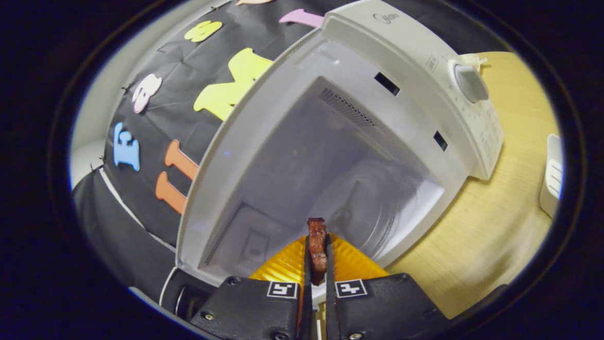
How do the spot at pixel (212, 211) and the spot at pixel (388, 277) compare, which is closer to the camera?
the spot at pixel (388, 277)
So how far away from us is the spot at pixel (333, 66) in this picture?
8.6 cm
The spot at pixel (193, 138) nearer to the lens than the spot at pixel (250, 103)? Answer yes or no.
no
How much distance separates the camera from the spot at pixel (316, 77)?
8.9 cm
